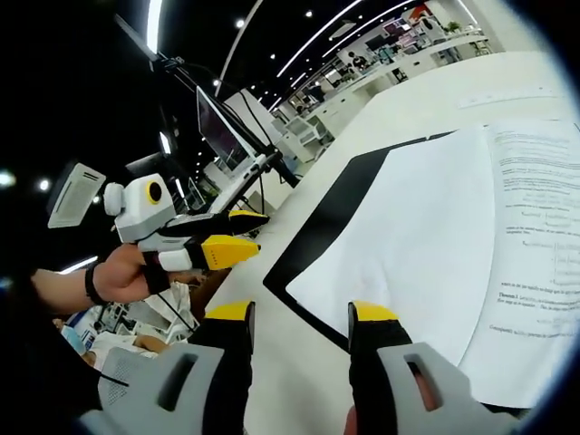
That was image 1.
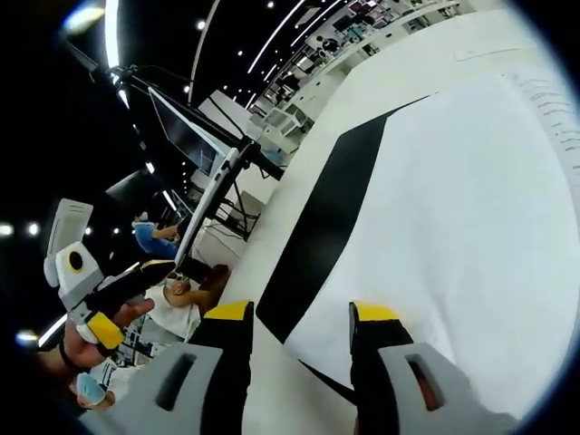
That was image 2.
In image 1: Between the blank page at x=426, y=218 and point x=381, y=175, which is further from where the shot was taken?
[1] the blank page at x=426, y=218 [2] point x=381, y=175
[2] point x=381, y=175
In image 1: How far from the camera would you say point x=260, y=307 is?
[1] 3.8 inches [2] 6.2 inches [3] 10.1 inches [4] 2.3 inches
[3] 10.1 inches
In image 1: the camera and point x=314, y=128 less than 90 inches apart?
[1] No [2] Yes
[1] No
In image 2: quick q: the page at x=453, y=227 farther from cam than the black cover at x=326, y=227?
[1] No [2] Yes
[1] No
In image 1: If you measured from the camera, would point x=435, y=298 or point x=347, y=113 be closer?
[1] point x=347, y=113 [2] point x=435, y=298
[2] point x=435, y=298
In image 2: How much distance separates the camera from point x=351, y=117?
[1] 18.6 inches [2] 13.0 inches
[2] 13.0 inches
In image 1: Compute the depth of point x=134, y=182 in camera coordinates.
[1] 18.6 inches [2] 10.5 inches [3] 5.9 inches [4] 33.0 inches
[3] 5.9 inches
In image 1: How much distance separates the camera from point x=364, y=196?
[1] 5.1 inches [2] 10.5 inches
[2] 10.5 inches
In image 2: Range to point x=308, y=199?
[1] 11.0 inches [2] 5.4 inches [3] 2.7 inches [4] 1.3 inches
[1] 11.0 inches
